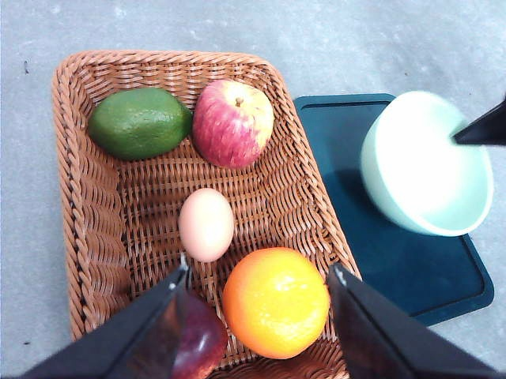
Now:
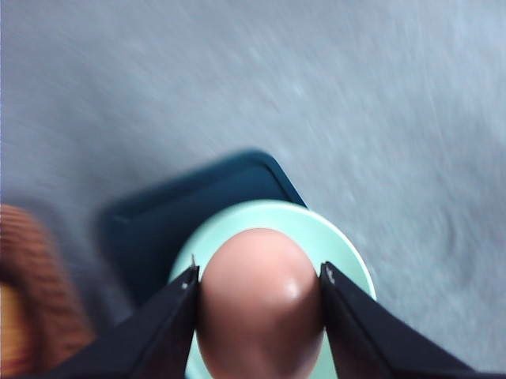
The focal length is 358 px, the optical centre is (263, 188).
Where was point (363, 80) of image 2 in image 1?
[473, 81]
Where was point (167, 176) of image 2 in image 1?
[331, 95]
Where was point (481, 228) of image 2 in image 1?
out of view
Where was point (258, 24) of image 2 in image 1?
[402, 22]
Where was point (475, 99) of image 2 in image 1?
out of view
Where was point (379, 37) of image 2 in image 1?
[489, 57]
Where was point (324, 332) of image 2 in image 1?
on the gripper
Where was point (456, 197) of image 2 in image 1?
out of view
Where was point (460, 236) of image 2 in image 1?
out of view
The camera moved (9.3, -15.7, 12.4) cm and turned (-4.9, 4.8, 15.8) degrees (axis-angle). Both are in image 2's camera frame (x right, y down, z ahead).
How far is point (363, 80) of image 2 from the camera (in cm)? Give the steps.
In image 1: (473, 81)
Lens distortion: small
With the camera's turn undone = (473, 81) rotated by (4.9, -4.8, -15.8) degrees = (401, 3)
Disparity in y = 3 − 80 = -77 px
Pixels from centre = 3 − 188 = -185 px
Depth = (focal length × move down − pixels from centre × move ahead) ÷ disparity = (358 × (-15.7) − (-185) × 12.4) ÷ (-77) = (-5620.6 − (-2294)) ÷ (-77) = -3326.6 ÷ (-77) = 43.2 cm
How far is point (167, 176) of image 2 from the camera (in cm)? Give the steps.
In image 1: (331, 95)
Lens distortion: small
With the camera's turn undone = (331, 95) rotated by (4.9, -4.8, -15.8) degrees = (270, 52)
Disparity in y = 52 − 176 = -124 px
Pixels from centre = 52 − 188 = -136 px
Depth = (focal length × move down − pixels from centre × move ahead) ÷ disparity = (358 × (-15.7) − (-136) × 12.4) ÷ (-124) = (-5620.6 − (-1686.4)) ÷ (-124) = -3934.2 ÷ (-124) = 31.7 cm
